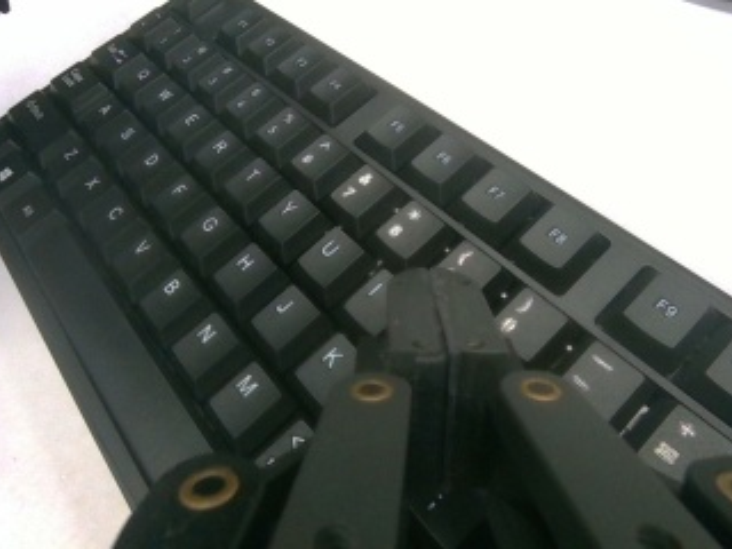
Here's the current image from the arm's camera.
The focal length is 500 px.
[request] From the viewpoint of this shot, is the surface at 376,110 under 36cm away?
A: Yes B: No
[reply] A: Yes
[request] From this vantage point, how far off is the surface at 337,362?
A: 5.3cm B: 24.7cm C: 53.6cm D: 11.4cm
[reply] D: 11.4cm
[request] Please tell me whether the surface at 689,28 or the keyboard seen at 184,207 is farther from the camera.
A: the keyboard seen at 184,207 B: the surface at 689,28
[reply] B: the surface at 689,28
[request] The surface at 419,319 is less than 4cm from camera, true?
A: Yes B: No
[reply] B: No
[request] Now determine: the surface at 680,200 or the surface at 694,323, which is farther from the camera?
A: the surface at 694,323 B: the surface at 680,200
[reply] B: the surface at 680,200
